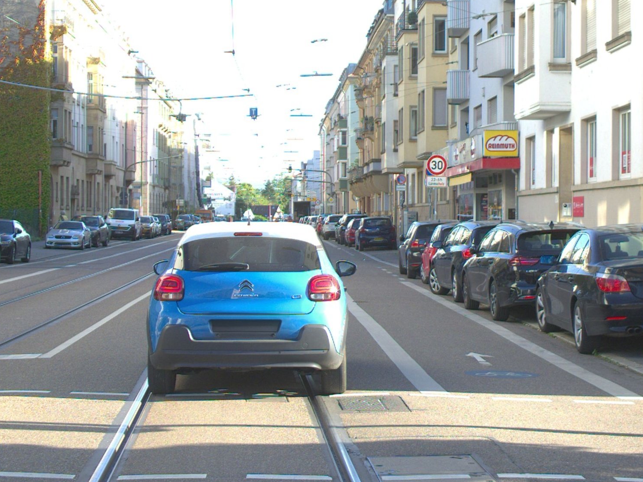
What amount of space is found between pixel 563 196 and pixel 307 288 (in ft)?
96.9

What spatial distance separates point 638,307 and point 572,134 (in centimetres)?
2343

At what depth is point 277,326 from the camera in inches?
462

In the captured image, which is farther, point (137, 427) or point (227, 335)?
point (227, 335)

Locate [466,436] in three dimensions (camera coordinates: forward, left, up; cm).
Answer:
(1030, -101, -135)

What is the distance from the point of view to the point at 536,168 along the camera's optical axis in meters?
45.1

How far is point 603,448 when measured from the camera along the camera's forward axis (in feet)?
32.7

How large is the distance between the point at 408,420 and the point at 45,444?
2788 mm

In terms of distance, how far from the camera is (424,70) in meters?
75.0

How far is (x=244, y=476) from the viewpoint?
8754 mm

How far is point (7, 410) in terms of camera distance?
1141cm

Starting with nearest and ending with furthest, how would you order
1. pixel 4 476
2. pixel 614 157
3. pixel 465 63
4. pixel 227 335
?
pixel 4 476 < pixel 227 335 < pixel 614 157 < pixel 465 63

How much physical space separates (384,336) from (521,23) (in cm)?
3155

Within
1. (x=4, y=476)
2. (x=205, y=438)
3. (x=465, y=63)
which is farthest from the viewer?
(x=465, y=63)

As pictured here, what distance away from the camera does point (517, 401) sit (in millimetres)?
12498

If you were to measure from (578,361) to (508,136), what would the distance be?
1164 inches

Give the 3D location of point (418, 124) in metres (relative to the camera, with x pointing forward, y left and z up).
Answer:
(74.94, -4.89, 5.84)

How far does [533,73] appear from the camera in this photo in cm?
4002

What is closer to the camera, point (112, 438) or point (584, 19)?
point (112, 438)

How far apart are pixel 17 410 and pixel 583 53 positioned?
28424 mm

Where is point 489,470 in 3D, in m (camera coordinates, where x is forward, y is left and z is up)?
(9.06, -1.03, -1.39)

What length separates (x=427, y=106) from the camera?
7502 centimetres

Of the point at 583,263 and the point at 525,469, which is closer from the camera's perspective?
the point at 525,469
